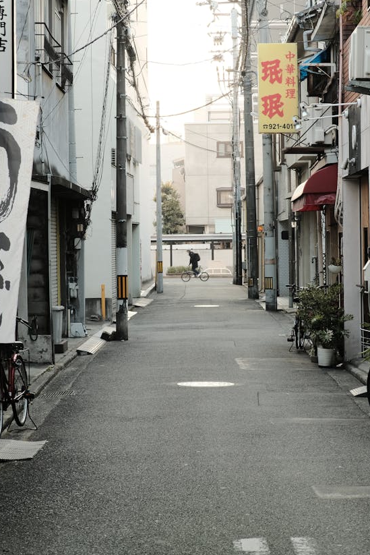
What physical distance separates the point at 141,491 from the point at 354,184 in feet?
33.4

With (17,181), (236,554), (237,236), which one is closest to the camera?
(236,554)

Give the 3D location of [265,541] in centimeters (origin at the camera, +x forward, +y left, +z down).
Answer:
(589, -58, 190)

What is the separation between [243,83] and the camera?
34322mm

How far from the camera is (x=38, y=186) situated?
15531mm

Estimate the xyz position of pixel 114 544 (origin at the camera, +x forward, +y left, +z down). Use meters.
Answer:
(5.87, 0.50, 1.91)

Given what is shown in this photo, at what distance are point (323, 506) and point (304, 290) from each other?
9.97 metres

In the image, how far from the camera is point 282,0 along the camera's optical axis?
51.6 meters

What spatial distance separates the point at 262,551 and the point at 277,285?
24.6 meters

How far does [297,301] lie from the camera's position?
57.3ft

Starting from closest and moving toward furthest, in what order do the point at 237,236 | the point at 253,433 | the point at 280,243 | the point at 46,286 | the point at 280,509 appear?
the point at 280,509, the point at 253,433, the point at 46,286, the point at 280,243, the point at 237,236

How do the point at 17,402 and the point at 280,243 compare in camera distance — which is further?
the point at 280,243

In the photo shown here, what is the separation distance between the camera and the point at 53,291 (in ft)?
61.6

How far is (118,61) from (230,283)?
31.7m

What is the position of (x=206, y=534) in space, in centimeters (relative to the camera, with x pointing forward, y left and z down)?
(608, -16, 190)

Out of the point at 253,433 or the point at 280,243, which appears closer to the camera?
the point at 253,433

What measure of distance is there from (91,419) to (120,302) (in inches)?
399

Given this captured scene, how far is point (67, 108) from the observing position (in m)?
22.3

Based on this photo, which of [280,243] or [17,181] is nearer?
[17,181]

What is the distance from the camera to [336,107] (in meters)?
22.0

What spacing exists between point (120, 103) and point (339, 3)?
6.12 m

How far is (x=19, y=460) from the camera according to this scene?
8594 mm

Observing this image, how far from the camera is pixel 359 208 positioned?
15.8 meters
